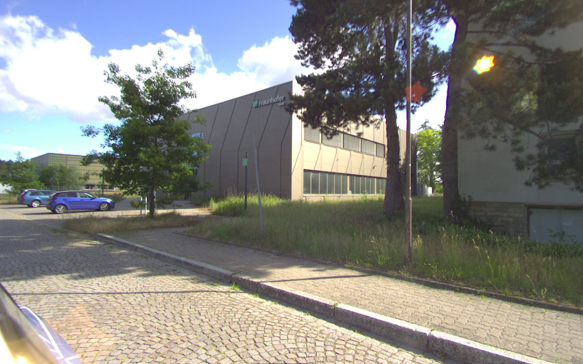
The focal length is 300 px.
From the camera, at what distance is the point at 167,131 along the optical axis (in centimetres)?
1275

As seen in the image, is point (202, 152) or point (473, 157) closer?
point (202, 152)

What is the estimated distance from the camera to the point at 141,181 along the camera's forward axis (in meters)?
14.5

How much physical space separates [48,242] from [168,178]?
17.7ft

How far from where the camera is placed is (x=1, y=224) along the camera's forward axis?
44.4 ft

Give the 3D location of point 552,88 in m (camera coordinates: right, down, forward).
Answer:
(6.52, -2.21, 7.44)

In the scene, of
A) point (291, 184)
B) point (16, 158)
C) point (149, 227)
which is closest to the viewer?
point (149, 227)

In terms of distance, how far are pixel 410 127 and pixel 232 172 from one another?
2469cm

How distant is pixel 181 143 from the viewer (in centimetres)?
1383

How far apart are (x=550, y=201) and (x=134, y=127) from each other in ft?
59.6

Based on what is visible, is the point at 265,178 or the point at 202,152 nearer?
the point at 202,152

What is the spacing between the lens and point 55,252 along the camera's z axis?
23.9 ft

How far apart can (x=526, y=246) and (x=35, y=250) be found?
11624 millimetres

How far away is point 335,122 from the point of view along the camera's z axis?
10.6 m

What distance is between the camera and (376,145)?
1430 inches

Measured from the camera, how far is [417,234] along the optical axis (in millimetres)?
8596

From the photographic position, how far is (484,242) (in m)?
7.50

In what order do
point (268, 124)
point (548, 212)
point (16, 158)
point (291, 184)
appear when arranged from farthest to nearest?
point (16, 158) → point (268, 124) → point (291, 184) → point (548, 212)

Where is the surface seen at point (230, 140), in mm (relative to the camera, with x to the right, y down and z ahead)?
(-5495, -3799, 29477)

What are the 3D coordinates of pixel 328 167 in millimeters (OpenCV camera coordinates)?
(3805, -1169, 28021)

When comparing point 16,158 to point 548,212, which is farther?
point 16,158

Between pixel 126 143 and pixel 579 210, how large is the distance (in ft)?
64.0

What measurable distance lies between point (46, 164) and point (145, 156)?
291ft
